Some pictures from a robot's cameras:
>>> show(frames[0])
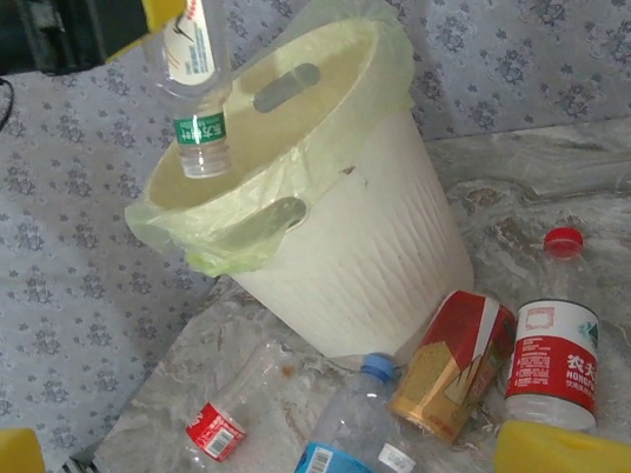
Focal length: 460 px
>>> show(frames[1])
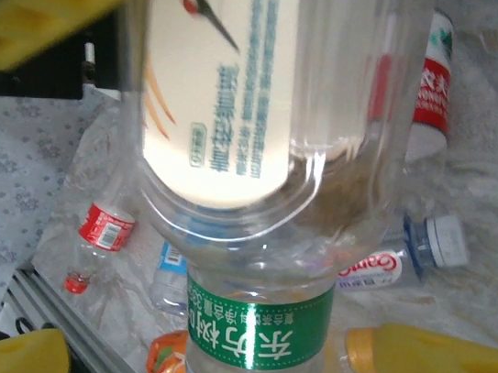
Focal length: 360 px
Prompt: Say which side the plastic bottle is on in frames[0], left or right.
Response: right

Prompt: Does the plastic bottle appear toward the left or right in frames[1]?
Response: right

